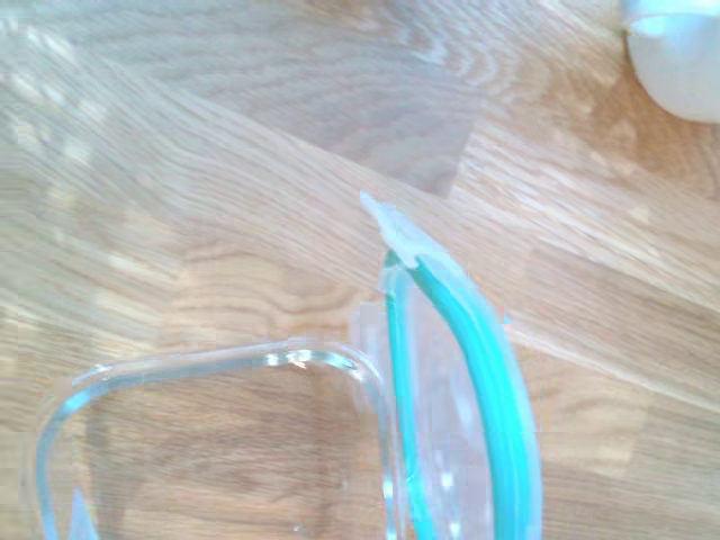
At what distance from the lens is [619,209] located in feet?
1.097

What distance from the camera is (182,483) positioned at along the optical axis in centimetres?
28.3

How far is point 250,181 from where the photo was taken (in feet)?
0.899

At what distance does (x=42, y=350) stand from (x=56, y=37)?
0.379 ft

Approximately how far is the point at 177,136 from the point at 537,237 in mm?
169

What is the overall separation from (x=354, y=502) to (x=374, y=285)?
0.101 metres

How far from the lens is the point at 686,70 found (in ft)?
0.943

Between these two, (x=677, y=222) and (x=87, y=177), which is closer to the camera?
(x=87, y=177)

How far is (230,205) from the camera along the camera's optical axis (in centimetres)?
27.3

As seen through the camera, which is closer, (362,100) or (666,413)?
(362,100)

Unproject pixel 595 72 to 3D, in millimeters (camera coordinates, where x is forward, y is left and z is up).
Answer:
(318, -106, 95)

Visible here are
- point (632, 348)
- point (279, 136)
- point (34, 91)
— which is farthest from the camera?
point (632, 348)

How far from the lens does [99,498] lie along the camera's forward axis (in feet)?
0.894

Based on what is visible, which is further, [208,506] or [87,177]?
[208,506]

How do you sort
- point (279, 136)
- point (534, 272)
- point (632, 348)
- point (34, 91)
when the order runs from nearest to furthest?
point (34, 91)
point (279, 136)
point (534, 272)
point (632, 348)

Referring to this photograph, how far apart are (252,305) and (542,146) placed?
0.152m

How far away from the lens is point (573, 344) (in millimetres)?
338

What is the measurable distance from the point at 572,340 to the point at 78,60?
25.1 centimetres

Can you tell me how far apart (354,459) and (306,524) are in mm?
35

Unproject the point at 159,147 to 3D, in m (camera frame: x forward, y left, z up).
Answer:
(0.261, 0.081, 0.049)

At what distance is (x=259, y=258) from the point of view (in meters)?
0.280

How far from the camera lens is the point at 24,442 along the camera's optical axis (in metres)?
0.261

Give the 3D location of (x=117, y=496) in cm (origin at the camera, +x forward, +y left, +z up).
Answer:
(27.5, 10.2, -9.0)
